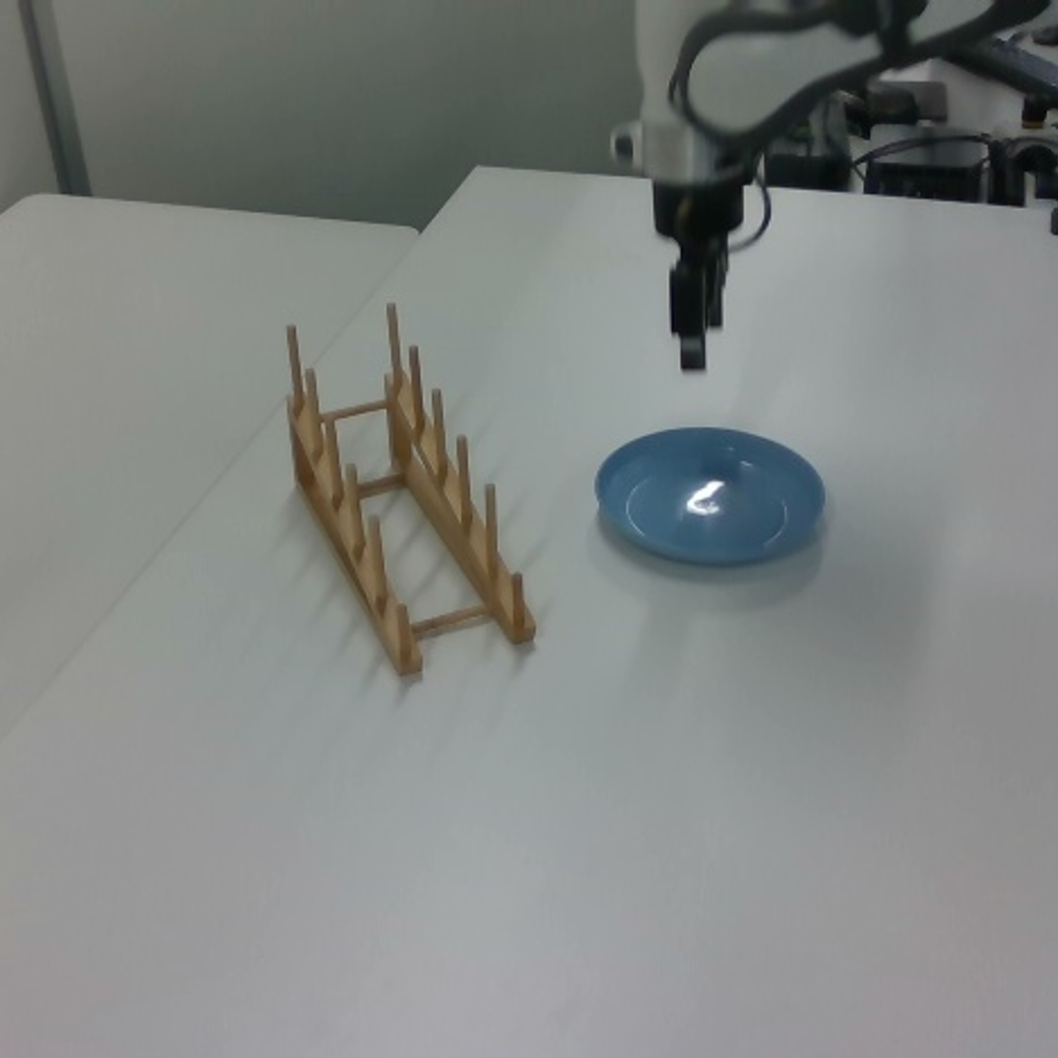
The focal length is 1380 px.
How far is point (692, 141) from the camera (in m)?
1.114
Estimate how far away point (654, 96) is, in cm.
111.8
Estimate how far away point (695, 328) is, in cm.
116.9
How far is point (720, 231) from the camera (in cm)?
116.0
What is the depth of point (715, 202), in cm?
114.6
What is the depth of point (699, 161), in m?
1.122
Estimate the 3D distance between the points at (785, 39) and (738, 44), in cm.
3.3
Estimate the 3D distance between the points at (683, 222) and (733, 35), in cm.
20.9
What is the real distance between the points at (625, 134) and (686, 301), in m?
0.160
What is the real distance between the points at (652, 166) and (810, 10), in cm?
22.0
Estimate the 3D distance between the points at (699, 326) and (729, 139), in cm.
18.9
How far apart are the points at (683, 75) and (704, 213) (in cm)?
15.9
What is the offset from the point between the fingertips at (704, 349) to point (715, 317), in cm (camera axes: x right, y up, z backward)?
1.7, 3.3, -2.7
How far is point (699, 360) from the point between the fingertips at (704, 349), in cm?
5.8
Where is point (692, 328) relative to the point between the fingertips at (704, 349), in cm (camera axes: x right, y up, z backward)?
-2.9, 0.5, 8.4
